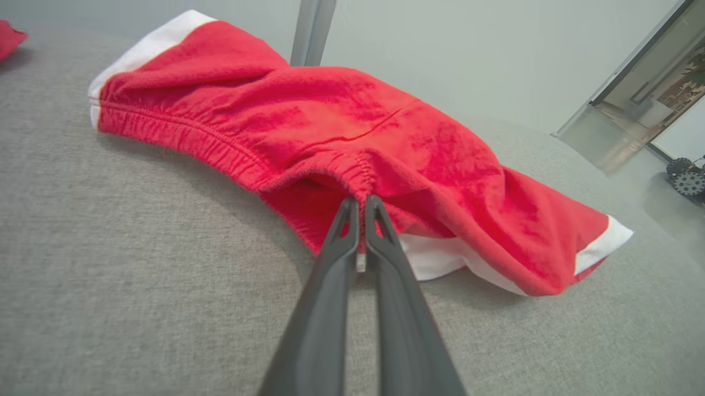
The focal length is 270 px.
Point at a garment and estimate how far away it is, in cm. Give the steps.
Position in the image: (352, 126)
Edges: (135, 45), (566, 288)
Size in the image = sqrt((566 - 135)^2 + (288 - 45)^2) = 495 px
Actual size ≈ 29.4 cm
Distance from the camera = focal length * actual size / size in the image = 270 * 29.4 / 495 = 16.0 cm
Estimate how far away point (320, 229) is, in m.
0.14
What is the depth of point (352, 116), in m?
0.17
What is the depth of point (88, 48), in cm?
21.1
